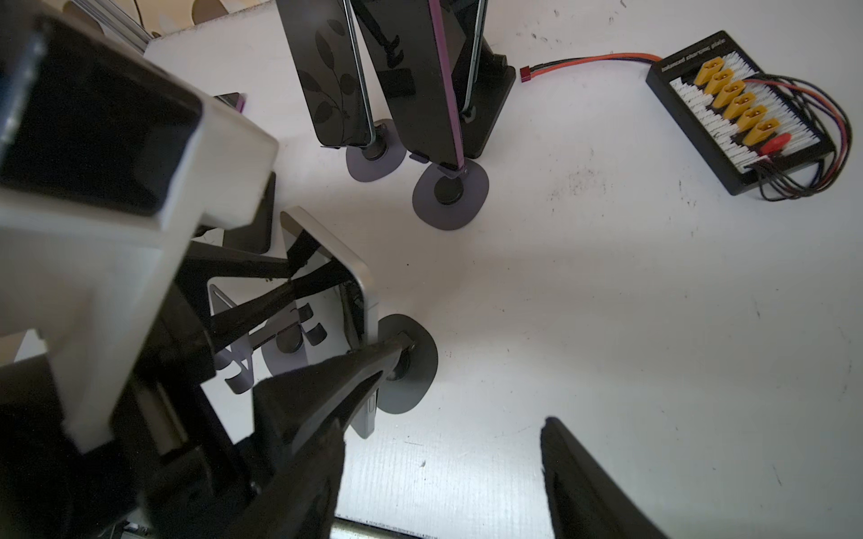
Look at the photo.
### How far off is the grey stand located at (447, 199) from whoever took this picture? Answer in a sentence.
It's roughly 328 millimetres from the lens.

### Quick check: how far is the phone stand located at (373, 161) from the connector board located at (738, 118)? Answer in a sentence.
That's roughly 358 millimetres.

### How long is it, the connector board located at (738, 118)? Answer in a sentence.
I'd guess 136 millimetres.

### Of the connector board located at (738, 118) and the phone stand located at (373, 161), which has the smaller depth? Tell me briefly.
The connector board, I think.

